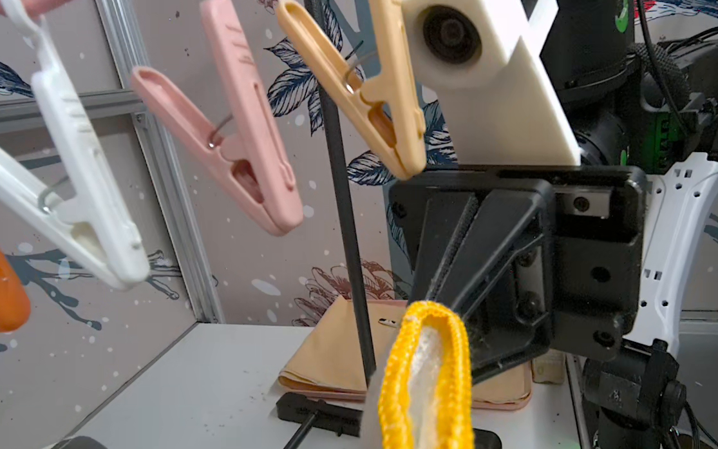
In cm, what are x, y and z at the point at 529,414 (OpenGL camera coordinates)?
(22.5, -23.5, -53.3)

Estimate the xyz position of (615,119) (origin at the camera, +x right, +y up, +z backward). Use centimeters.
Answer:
(14.1, 5.4, -23.1)

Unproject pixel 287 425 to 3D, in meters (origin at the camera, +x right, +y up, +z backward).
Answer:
(-0.097, -0.264, -0.598)

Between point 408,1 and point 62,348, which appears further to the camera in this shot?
point 62,348

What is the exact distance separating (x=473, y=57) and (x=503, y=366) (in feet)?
0.336

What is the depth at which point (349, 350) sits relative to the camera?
71.8cm

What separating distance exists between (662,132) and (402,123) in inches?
8.23

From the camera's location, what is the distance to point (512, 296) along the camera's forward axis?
0.163 metres

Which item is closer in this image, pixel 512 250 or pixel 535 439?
pixel 512 250

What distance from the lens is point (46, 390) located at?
690mm

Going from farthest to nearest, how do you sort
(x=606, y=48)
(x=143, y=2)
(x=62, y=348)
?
1. (x=143, y=2)
2. (x=62, y=348)
3. (x=606, y=48)

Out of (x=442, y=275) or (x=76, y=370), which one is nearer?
(x=442, y=275)

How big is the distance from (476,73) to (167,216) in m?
0.883

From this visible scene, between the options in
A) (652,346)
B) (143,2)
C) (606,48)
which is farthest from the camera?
(143,2)

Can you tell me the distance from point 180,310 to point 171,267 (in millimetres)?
88

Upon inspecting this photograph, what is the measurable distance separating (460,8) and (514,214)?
0.212 feet

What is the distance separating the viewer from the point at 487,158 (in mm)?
183

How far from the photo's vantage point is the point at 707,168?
404mm

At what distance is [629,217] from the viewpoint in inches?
5.98

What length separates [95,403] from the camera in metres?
0.751

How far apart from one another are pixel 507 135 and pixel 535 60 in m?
0.032

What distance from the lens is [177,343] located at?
0.854 metres

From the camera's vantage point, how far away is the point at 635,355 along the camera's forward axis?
383 millimetres
